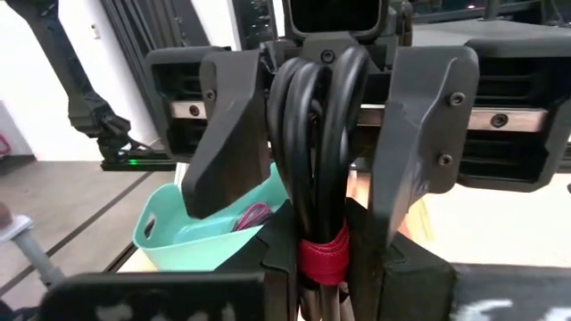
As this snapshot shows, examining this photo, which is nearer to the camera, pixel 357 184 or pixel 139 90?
pixel 357 184

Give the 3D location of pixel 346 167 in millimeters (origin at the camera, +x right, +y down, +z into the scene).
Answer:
(15, 2, 78)

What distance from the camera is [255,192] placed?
44.5 centimetres

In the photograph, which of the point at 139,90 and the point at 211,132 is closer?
the point at 211,132

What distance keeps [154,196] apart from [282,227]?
0.376 m

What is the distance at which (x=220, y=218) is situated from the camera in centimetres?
44.9

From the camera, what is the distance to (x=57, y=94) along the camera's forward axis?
247.7cm

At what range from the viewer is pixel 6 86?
2.545 meters

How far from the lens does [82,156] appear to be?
9.134 ft

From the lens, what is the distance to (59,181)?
251.1 cm

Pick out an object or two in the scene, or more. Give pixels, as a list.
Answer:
- red band (325, 259)

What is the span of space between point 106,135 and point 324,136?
695 mm

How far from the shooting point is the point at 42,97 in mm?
2527

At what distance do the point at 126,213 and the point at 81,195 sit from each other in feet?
1.987

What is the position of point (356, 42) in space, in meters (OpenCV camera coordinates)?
(0.029, -0.053, 0.130)

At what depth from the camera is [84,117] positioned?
23.45 inches

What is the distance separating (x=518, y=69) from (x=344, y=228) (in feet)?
0.289

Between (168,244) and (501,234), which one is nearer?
(501,234)
